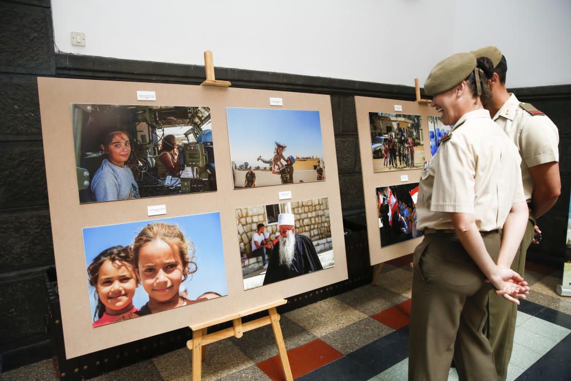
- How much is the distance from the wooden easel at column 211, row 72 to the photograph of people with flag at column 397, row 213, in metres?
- 1.43 meters
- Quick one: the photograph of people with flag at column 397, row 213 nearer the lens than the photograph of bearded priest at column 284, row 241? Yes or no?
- No
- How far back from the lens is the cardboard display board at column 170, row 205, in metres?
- 1.87 meters
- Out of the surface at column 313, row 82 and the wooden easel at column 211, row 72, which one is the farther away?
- The surface at column 313, row 82
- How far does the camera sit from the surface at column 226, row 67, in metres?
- 2.69 meters
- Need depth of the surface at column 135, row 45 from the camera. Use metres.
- 2.37 meters
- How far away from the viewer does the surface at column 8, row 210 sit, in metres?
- 2.21 meters
